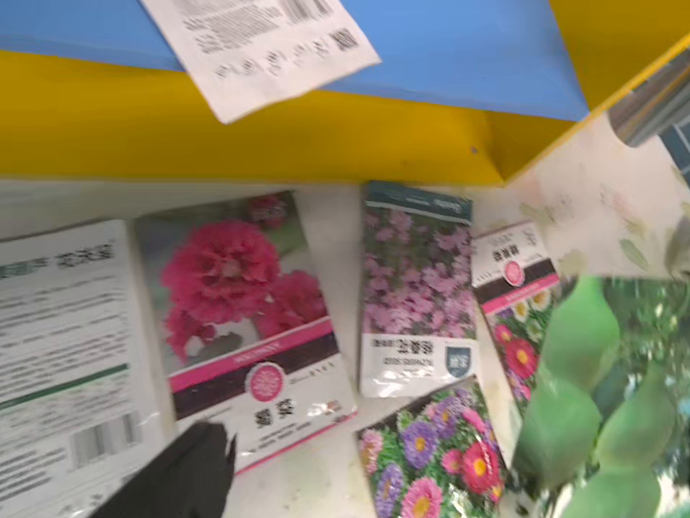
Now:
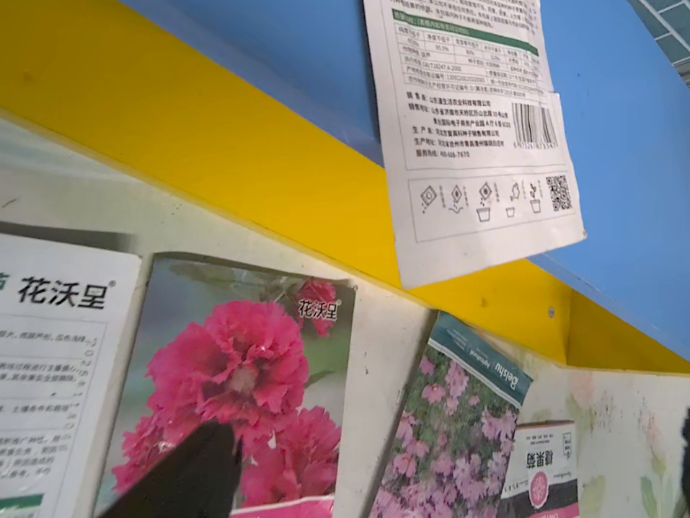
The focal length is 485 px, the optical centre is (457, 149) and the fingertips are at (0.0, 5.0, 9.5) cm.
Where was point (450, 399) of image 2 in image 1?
[400, 234]
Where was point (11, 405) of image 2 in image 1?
[84, 322]
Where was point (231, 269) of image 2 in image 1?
[191, 209]
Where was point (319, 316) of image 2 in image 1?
[269, 216]
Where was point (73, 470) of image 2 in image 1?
[139, 346]
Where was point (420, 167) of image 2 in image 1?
[210, 58]
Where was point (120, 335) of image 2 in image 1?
[131, 267]
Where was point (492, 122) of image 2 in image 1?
[264, 16]
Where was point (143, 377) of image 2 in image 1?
[160, 286]
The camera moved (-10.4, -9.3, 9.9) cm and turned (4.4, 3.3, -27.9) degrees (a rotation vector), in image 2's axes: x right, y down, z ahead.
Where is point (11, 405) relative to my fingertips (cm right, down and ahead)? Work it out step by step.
Match in image 1: (84, 322)
Lens distortion: small
Without the rotation = (84, 322) rotated by (-4.4, -3.3, 27.9) degrees = (-19, 156)
Disparity in y = 156 - 405 = -249 px
Pixels from centre = 156 - 149 = 7 px
Depth = (focal length · move down - pixels from centre · move ahead) / disparity = (485 · (-9.3) - 7 · 9.9) / (-249) = (-4510.5 - 69.3) / (-249) = -4579.8 / (-249) = 18.4 cm
Right of the camera ≈ -17.0 cm
Down from the camera ≈ 9.0 cm
From the fingertips = (right, down, depth) - fingertips = (-17.0, 9.0, 18.4) - (0.0, 5.0, 9.5) = (-17.0, 4.0, 8.9) cm
Between the fingers? no
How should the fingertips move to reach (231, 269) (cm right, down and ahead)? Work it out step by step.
Match in image 1: (191, 209)
Lens distortion: small
Without the rotation = (191, 209) rotated by (-4.4, -3.3, 27.9) degrees = (148, 104)
Disparity in y = 104 - 269 = -165 px
Pixels from centre = 104 - 149 = -45 px
Depth = (focal length · move down - pixels from centre · move ahead) / disparity = (485 · (-9.3) - (-45) · 9.9) / (-165) = (-4510.5 - (-445.5)) / (-165) = -4065 / (-165) = 24.6 cm
Right of the camera ≈ -11.5 cm
Down from the camera ≈ 5.6 cm
From the fingertips = (right, down, depth) - fingertips = (-11.5, 5.6, 24.6) - (0.0, 5.0, 9.5) = (-11.5, 0.6, 15.1) cm
Between the fingers? no
